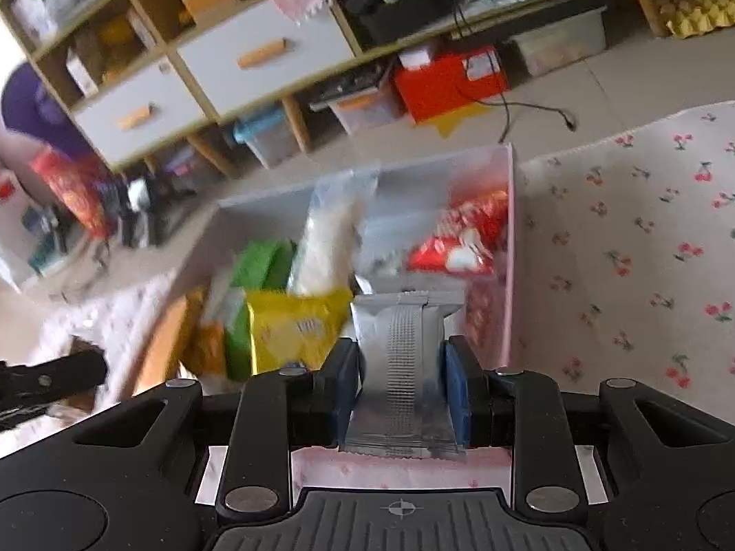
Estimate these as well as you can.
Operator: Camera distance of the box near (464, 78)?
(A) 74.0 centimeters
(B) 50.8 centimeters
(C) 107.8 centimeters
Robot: C
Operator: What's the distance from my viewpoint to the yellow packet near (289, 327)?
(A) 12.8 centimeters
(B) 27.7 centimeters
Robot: B
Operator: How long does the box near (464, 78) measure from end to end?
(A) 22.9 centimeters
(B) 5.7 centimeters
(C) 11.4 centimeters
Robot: A
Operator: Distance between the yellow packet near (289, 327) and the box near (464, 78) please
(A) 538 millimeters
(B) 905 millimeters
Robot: B
